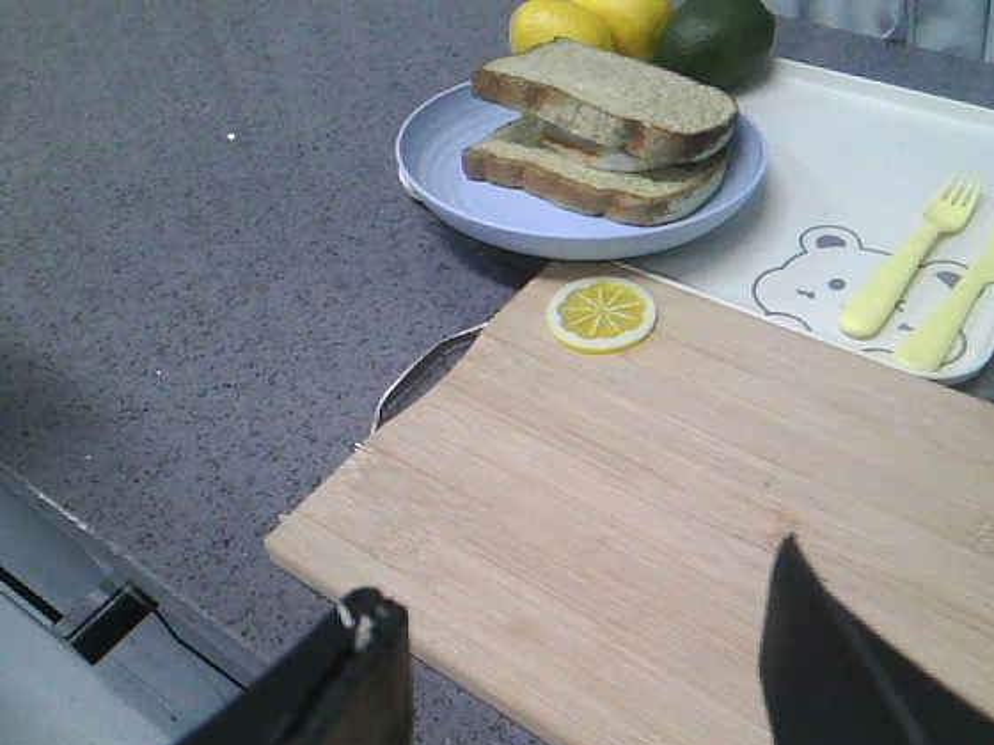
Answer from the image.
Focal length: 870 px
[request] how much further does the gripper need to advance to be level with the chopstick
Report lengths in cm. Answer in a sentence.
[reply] I can't answer that: there isn't a chopstick in the photo.
[request] Would the gripper have to move left or right to meet the yellow fork at (x=909, y=249)? Tell me briefly.
[reply] Right, judging by the image.
